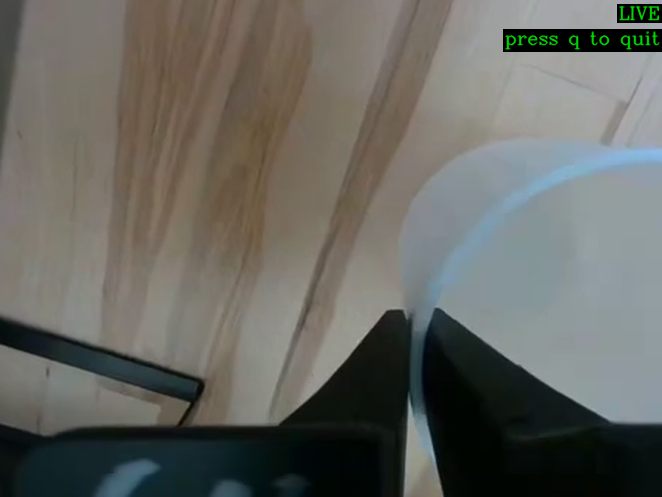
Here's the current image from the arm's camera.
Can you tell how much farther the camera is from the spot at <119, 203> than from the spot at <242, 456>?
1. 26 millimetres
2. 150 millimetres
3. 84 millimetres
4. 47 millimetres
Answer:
2. 150 millimetres
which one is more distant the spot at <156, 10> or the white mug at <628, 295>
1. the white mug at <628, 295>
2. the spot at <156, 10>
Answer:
2. the spot at <156, 10>
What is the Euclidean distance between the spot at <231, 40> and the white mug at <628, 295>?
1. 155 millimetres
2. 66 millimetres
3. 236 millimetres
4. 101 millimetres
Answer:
1. 155 millimetres
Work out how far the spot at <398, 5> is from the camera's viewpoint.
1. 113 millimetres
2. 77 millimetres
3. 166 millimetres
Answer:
3. 166 millimetres
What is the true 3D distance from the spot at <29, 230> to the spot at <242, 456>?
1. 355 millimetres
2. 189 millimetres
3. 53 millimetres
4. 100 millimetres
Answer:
2. 189 millimetres
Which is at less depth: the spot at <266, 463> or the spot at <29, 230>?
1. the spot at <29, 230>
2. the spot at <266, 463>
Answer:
2. the spot at <266, 463>
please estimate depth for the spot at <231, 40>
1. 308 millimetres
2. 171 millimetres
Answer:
2. 171 millimetres
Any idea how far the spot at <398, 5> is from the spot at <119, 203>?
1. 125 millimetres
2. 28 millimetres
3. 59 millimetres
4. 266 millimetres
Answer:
1. 125 millimetres
